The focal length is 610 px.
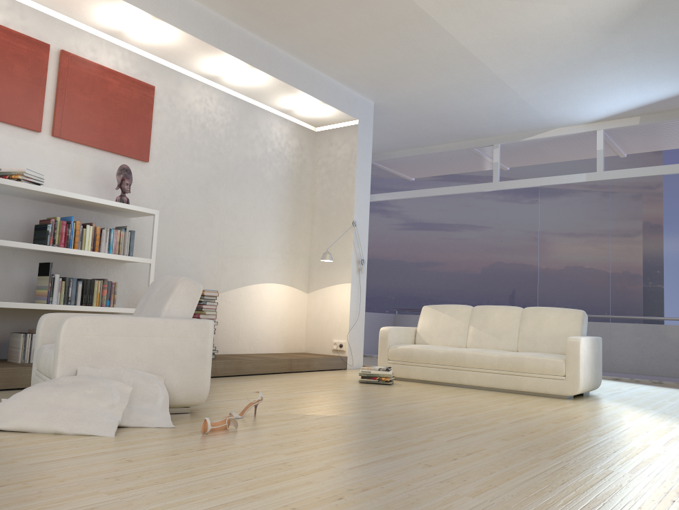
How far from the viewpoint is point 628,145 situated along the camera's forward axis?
9.44m

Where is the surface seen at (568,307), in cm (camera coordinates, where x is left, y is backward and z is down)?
(-325, -871, 74)

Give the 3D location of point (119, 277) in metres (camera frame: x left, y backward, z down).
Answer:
(2.14, -5.92, 0.22)

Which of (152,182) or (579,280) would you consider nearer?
(152,182)

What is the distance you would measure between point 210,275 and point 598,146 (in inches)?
225

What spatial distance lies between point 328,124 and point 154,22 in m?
3.11

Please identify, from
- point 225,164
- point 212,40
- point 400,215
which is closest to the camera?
point 212,40

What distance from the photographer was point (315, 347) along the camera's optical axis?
8.03 metres

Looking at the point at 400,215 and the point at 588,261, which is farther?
the point at 400,215

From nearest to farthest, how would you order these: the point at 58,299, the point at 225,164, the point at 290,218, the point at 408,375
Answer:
the point at 58,299 < the point at 408,375 < the point at 225,164 < the point at 290,218

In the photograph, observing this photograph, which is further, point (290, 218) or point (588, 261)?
point (588, 261)

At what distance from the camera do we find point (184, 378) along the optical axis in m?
3.66

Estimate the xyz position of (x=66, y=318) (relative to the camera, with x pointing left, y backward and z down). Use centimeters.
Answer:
(149, -333, 35)

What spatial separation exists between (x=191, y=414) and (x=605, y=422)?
2803 mm

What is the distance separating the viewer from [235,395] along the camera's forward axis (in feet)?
15.5

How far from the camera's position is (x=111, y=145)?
19.2 feet

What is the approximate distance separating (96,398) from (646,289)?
288 inches

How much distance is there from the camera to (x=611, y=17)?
5.80 m

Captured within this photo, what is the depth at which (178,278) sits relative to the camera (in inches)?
153

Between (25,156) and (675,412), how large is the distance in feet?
19.1

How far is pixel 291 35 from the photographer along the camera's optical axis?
255 inches

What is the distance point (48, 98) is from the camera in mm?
5398

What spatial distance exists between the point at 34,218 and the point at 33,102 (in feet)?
3.25
